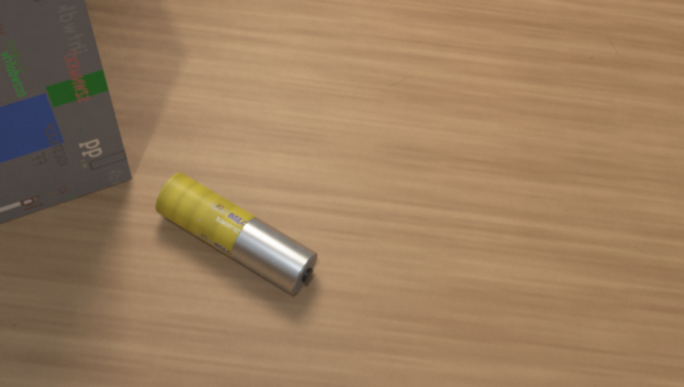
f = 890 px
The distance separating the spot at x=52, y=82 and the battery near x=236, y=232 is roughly 6.8 centimetres.
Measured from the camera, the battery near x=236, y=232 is 26.2 centimetres away.
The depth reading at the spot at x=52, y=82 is 23.0 centimetres.
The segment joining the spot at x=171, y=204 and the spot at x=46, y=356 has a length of 5.6 centimetres.
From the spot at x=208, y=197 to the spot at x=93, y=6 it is 9.7 centimetres.
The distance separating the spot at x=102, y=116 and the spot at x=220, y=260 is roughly 5.6 centimetres.
